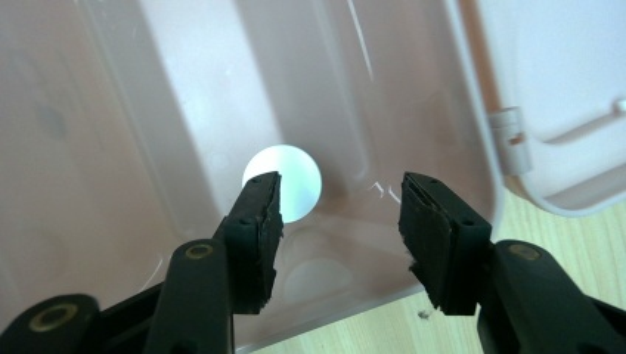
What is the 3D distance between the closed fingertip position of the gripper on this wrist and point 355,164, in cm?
10.9

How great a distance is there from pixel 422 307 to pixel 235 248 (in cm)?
21.2

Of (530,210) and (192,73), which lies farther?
(530,210)

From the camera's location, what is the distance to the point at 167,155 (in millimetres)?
209

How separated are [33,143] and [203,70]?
0.116 m

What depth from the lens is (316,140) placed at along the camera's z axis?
8.46 inches

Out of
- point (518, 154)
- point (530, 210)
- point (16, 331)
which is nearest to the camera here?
point (16, 331)

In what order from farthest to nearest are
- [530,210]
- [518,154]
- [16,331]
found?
[530,210]
[518,154]
[16,331]

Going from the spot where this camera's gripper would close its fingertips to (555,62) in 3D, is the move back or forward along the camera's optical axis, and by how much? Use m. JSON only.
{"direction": "forward", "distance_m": 0.019}

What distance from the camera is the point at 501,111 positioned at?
109 mm

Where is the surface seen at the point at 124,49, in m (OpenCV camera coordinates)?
(-0.117, -0.079, 0.198)

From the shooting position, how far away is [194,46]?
7.96 inches

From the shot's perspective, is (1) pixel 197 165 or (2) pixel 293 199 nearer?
(2) pixel 293 199

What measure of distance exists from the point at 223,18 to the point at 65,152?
132mm

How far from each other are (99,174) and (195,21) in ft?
0.381

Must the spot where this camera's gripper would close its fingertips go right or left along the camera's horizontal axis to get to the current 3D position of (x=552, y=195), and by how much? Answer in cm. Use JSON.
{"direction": "right", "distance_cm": 7.8}

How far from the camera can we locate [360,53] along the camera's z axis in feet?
0.684

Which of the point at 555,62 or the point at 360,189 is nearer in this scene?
the point at 555,62

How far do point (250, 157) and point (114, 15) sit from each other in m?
0.119

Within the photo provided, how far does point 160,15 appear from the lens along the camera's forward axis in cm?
19.8

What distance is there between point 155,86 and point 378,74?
143 millimetres

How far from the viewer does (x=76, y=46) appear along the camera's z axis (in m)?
0.195

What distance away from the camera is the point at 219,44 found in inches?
8.01

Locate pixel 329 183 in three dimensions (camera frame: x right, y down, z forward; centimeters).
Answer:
(1.2, 0.5, 21.7)

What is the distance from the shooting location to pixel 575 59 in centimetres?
13.4

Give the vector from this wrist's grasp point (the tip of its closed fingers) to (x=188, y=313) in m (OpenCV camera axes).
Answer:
(-0.029, 0.016, -0.060)

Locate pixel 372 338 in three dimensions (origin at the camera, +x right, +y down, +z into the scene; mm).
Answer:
(45, 121, 238)
